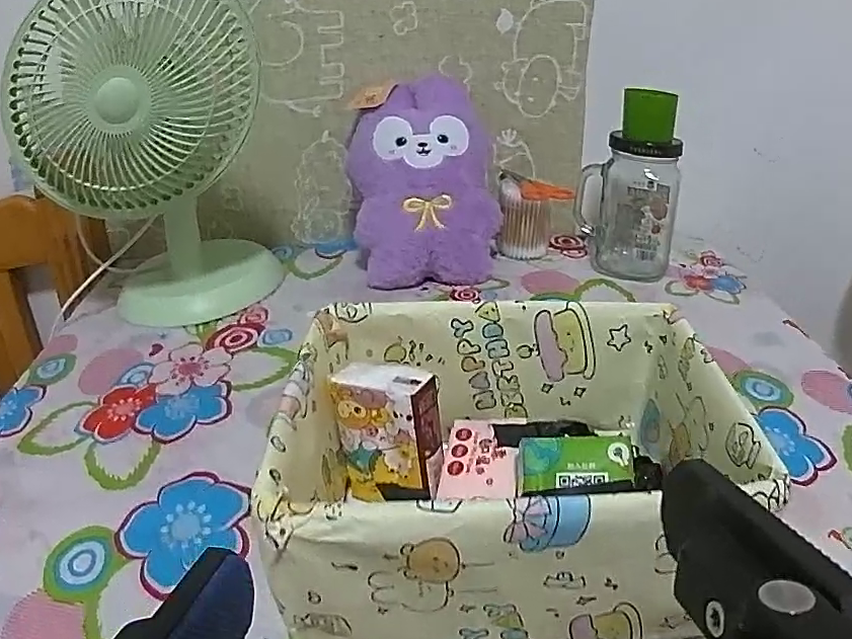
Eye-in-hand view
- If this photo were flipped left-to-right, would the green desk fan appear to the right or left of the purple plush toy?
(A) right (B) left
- (A)
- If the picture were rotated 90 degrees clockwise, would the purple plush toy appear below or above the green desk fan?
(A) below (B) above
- (A)
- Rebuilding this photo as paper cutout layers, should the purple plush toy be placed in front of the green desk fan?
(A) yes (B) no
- (B)
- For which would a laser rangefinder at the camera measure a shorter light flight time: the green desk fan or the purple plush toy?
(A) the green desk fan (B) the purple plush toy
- (A)
